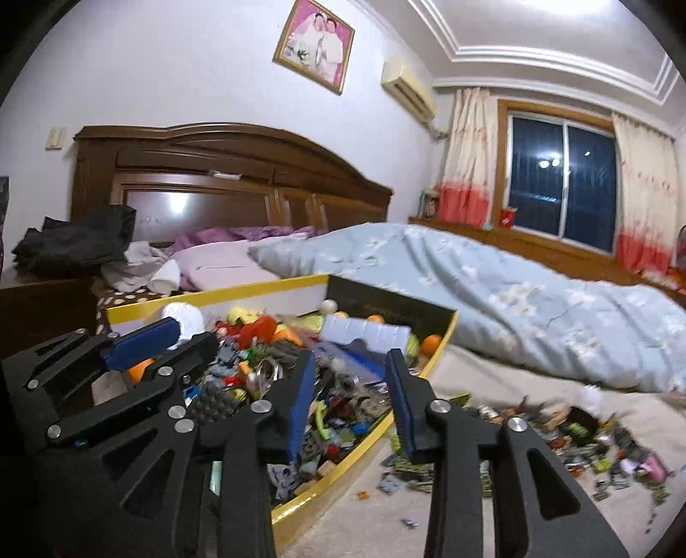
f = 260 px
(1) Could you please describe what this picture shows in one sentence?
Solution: Black gripper fingers are in front of an open box full of small mixed items on a bed, with more small pieces scattered beside it in a bedroom.
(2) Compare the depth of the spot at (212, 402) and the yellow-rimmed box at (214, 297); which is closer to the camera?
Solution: the spot at (212, 402)
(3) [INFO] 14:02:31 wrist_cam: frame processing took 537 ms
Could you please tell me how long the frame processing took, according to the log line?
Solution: It took 537 ms.
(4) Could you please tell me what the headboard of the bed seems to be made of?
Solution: The headboard seems to be made of dark wood.
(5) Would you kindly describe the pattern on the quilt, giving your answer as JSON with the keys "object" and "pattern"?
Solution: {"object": "quilt", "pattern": "pale flowers on a light blue background"}
